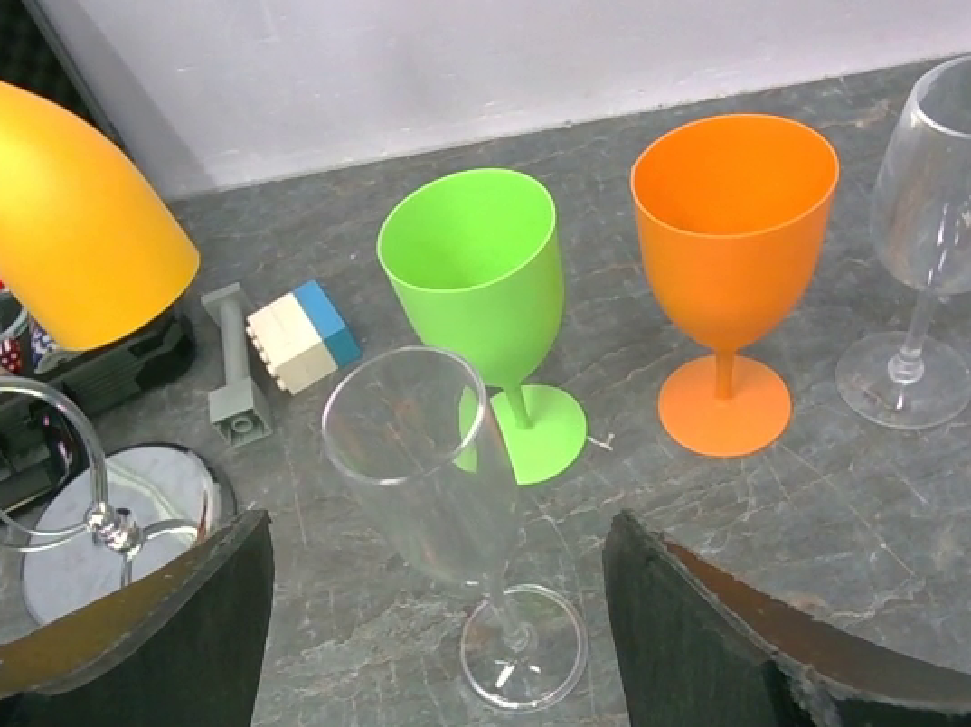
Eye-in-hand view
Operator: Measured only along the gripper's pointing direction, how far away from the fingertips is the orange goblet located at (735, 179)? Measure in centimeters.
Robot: 24.4cm along the approach axis.
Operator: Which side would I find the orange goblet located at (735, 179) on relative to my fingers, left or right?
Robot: Hmm, right.
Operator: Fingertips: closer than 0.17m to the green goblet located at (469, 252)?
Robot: nope
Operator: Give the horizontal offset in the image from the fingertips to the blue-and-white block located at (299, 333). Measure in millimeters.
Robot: Something like 102mm left.
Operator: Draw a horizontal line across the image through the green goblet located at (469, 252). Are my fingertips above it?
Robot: Nope.
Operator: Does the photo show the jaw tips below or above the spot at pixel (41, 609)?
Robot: The jaw tips appear above the spot at pixel (41, 609) in the photo.
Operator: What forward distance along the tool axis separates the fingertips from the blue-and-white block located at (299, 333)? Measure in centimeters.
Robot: 32.0cm.
